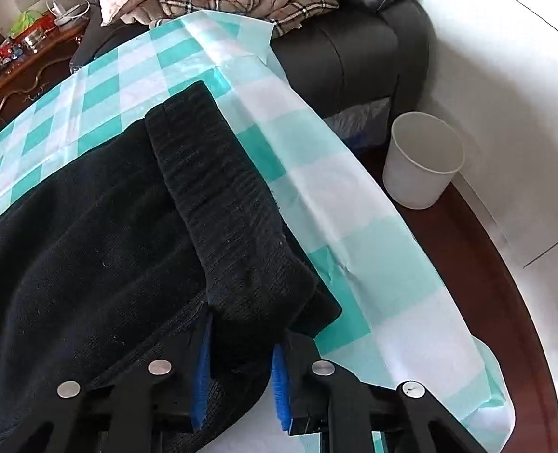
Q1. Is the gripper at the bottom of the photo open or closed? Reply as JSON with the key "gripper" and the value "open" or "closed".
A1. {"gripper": "open"}

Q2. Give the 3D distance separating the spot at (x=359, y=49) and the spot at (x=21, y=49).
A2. 116.7 centimeters

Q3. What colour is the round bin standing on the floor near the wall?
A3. The bin is white.

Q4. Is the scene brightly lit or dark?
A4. Brightly lit

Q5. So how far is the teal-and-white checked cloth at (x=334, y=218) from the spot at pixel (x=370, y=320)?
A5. 6.4 centimeters

